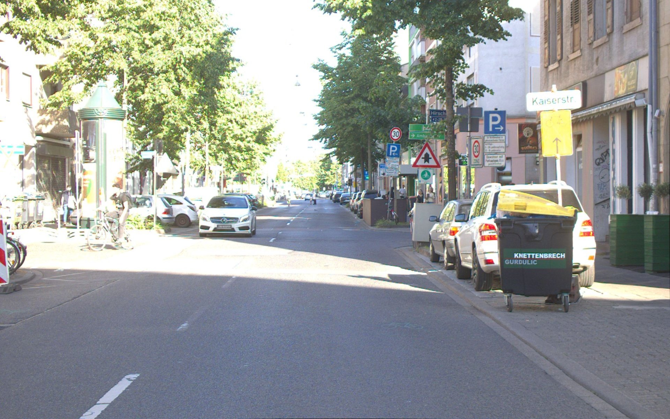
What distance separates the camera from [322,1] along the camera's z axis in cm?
2860

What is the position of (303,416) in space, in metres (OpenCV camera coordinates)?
(-0.20, 1.45, 8.30)

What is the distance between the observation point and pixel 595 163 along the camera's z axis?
30139mm

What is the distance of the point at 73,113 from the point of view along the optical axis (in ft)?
174

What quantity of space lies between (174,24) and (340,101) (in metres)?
34.0

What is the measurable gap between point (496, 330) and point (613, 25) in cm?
1689

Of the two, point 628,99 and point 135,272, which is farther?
point 628,99

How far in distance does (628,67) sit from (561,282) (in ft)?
41.5

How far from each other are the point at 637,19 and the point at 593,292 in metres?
10.3

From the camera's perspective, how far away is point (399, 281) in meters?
21.6

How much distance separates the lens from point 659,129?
23.9m

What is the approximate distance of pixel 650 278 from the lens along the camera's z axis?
67.0 ft

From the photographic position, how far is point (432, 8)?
28800 mm

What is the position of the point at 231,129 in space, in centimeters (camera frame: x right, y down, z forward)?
(-594, -443, 6989)

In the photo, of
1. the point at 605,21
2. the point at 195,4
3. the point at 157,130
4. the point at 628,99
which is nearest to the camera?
the point at 628,99

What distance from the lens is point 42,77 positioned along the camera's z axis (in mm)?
52166

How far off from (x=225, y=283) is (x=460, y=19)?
10517 millimetres

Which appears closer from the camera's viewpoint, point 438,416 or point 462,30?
point 438,416

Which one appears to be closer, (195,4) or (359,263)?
(359,263)

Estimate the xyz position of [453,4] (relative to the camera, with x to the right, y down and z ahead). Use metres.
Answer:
(2.88, -4.76, 28.46)

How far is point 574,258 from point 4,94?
3195 cm

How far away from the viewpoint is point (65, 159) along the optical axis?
184ft

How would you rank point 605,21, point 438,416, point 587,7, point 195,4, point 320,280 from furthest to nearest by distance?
point 195,4 → point 587,7 → point 605,21 → point 320,280 → point 438,416
